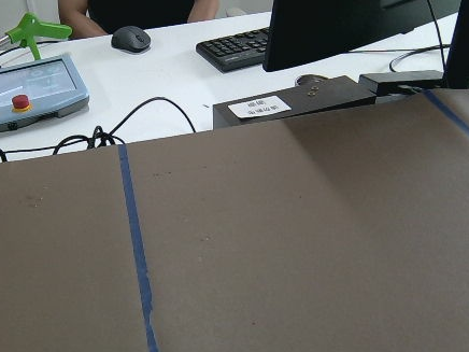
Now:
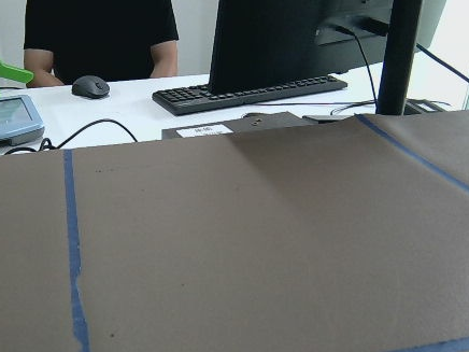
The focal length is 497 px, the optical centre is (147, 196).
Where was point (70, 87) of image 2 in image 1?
[109, 38]
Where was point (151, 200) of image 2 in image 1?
[213, 213]
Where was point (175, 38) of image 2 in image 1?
out of view
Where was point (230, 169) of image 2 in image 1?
[291, 169]
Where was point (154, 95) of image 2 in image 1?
[198, 46]
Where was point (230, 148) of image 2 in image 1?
[289, 139]
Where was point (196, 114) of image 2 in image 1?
[245, 72]
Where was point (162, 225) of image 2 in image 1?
[227, 246]
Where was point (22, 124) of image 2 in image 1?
[66, 94]
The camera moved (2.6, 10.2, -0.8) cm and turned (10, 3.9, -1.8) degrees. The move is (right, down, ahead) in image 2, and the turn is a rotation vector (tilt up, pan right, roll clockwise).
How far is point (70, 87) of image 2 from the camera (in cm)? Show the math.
Same point in image 1: (109, 38)
Lens distortion: small
Without the rotation = (109, 38) rotated by (-10, -3.9, 1.8) degrees = (80, 127)
Shift in y = 127 - 87 = 40 px
Pixels from centre = 127 - 196 = -69 px
Depth = (focal length × move down - pixels from centre × move ahead) / shift = (497 × 10.2 - (-69) × (-0.8)) / 40 = (5069.4 - 55.2) / 40 = 5014.2 / 40 = 125.4 cm
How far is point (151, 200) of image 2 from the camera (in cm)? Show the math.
Same point in image 1: (213, 213)
Lens distortion: small
Without the rotation = (213, 213) rotated by (-10, -3.9, 1.8) degrees = (178, 302)
Shift in y = 302 - 200 = 102 px
Pixels from centre = 302 - 196 = 106 px
Depth = (focal length × move down - pixels from centre × move ahead) / shift = (497 × 10.2 - 106 × (-0.8)) / 102 = (5069.4 - (-84.8)) / 102 = 5154.2 / 102 = 50.5 cm
